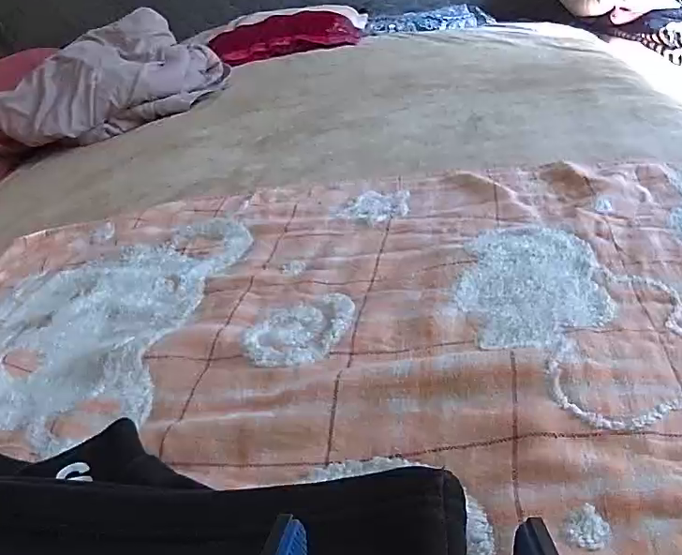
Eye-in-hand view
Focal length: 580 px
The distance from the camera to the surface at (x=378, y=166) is 552 mm.
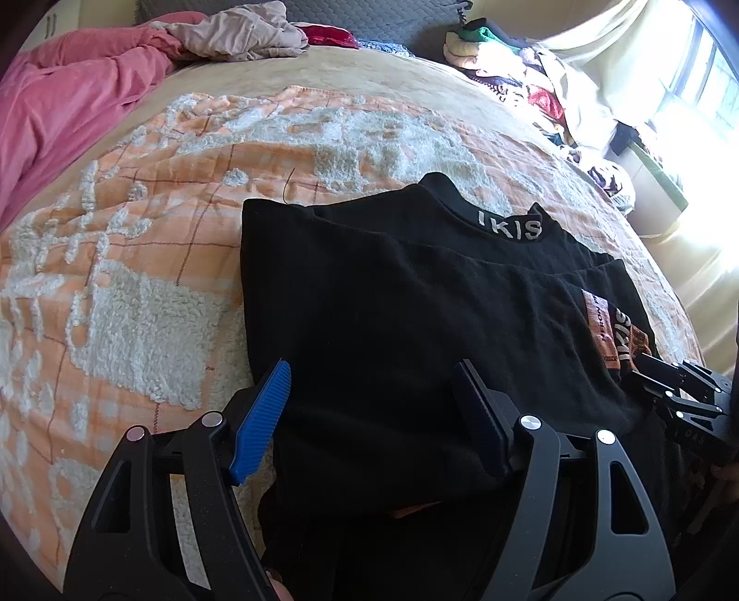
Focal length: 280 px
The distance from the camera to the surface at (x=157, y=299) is 125 mm.
